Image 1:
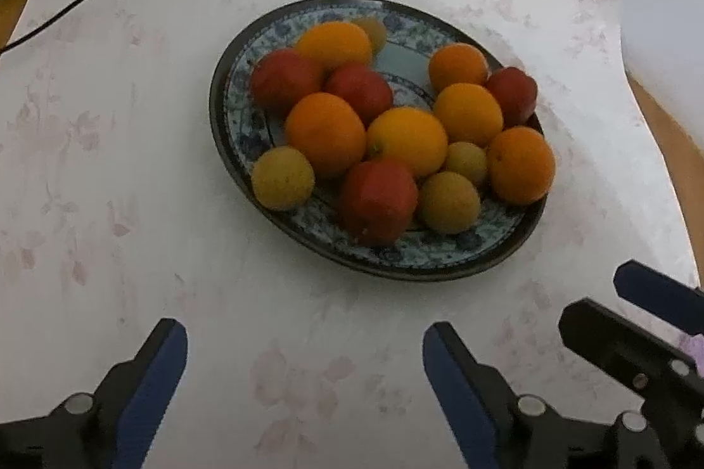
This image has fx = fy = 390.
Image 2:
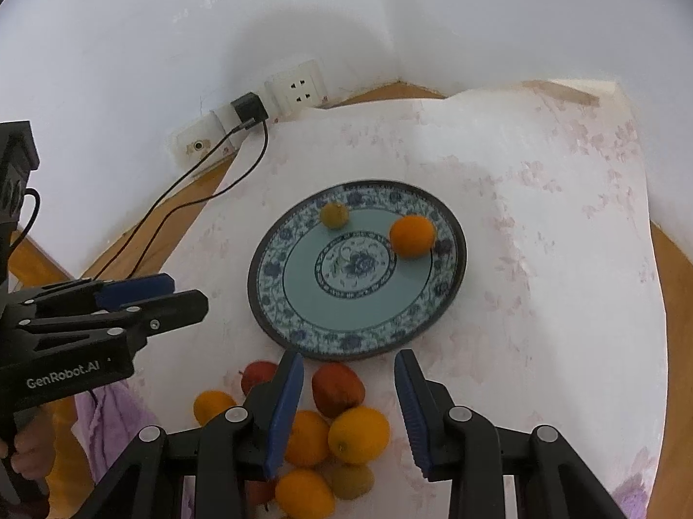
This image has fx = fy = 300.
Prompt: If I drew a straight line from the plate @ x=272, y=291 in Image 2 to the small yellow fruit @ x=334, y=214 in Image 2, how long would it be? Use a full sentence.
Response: A string stretched from the plate @ x=272, y=291 in Image 2 to the small yellow fruit @ x=334, y=214 in Image 2 would measure 8 cm.

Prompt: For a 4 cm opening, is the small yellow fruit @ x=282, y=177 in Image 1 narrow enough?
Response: yes

